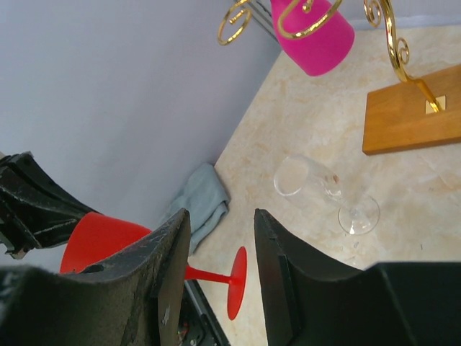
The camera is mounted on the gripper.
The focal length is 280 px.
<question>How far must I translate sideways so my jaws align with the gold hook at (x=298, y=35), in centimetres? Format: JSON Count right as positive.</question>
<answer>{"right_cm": 5.2}</answer>
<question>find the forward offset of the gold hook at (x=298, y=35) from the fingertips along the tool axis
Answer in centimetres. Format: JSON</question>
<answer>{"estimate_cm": 12.2}</answer>
